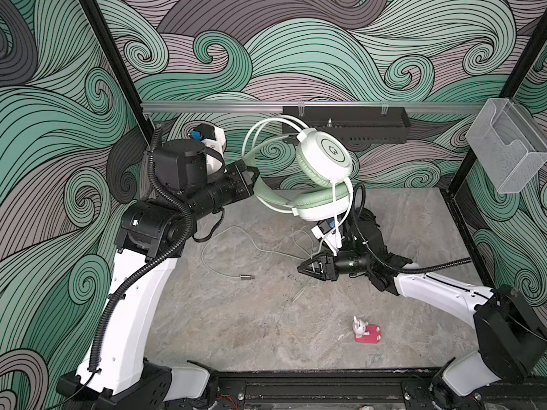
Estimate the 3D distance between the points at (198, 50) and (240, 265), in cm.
69.0
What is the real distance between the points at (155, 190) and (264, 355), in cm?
60.1
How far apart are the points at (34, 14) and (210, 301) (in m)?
0.815
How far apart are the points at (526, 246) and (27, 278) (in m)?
1.290
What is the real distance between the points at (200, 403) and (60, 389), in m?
0.388
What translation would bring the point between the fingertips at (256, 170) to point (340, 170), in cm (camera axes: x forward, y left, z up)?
-13.5, -15.8, -1.9
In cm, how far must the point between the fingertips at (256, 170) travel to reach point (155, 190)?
22.9
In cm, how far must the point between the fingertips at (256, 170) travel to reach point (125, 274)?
31.7
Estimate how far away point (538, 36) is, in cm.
81.6
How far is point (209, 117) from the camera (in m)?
1.035
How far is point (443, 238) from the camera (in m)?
1.094
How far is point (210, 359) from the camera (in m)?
0.810
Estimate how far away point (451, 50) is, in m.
0.871
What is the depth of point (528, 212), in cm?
88.1
